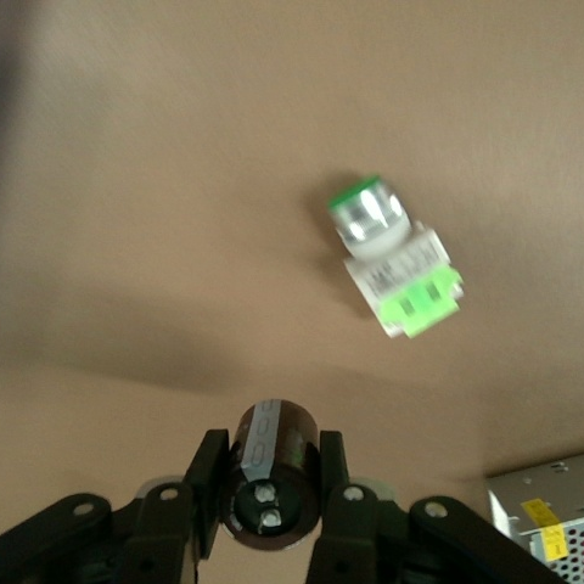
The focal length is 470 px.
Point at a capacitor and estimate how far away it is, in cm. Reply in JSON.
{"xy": [269, 501], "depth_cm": 13.5}
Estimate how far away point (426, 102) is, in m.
0.19
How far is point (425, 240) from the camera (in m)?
0.18
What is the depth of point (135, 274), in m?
0.21
